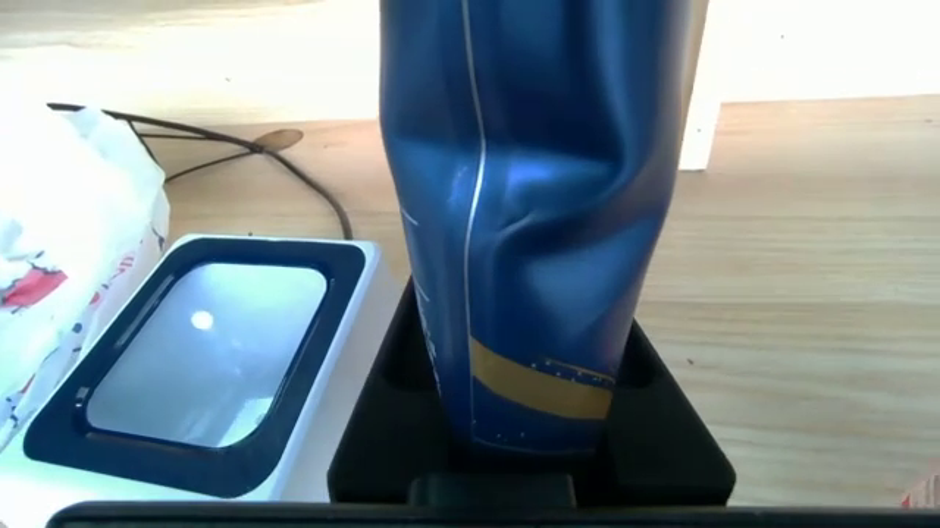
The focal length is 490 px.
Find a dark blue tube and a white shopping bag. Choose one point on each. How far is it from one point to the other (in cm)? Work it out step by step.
Dark blue tube: pixel (533, 82), depth ≈ 4.5 cm
White shopping bag: pixel (82, 198), depth ≈ 26.2 cm
Difference in the image plane ≈ 21.4 cm
Depth difference = 26.2 - 4.5 = 21.7 cm
Distance = √(difference in the image plane² + depth difference²) = √(21.4² + 21.7²) = 30.5 cm
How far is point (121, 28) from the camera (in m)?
0.425
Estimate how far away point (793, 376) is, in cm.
19.2
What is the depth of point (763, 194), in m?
0.276
